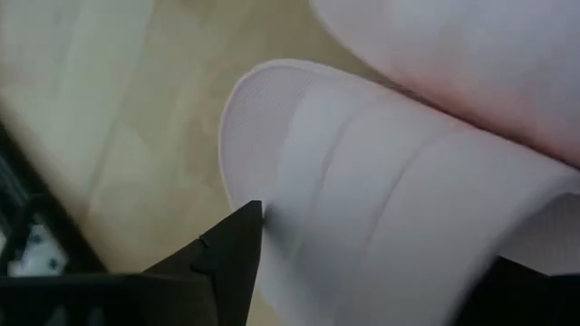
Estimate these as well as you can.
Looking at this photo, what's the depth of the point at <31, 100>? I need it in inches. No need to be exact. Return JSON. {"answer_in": 12}
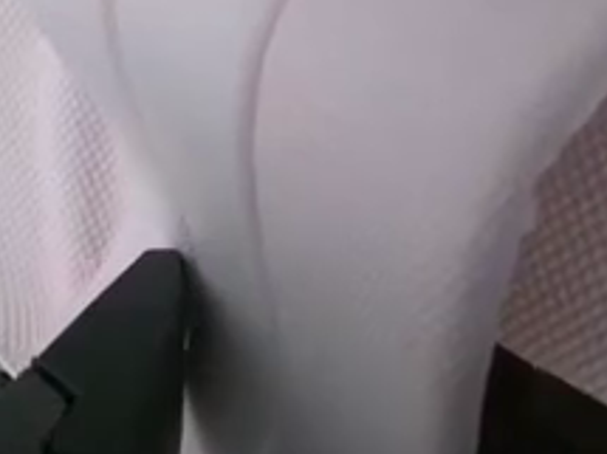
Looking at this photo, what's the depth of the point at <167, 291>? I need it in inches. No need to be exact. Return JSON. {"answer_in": 4}
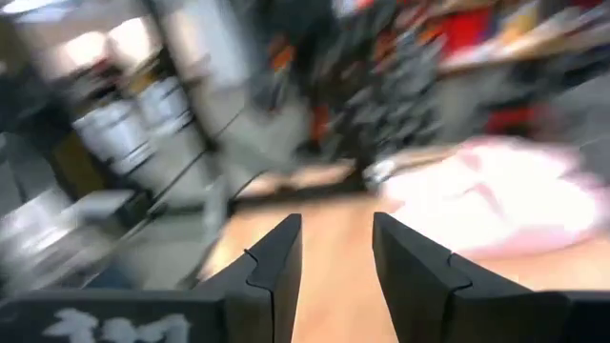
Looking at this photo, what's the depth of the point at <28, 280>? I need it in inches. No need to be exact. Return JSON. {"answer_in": 47}
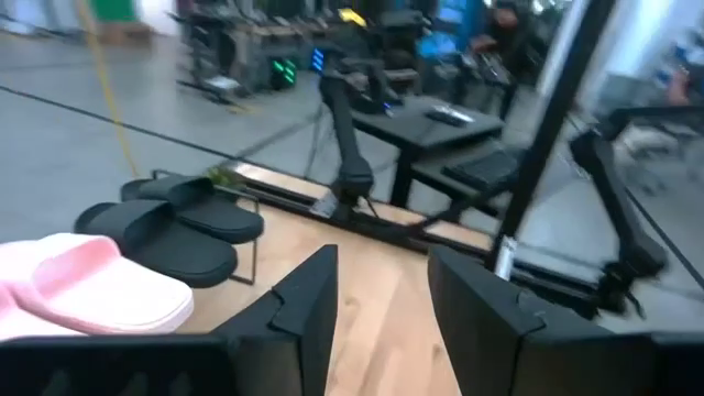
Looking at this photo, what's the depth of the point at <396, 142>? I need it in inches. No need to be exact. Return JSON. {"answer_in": 46}
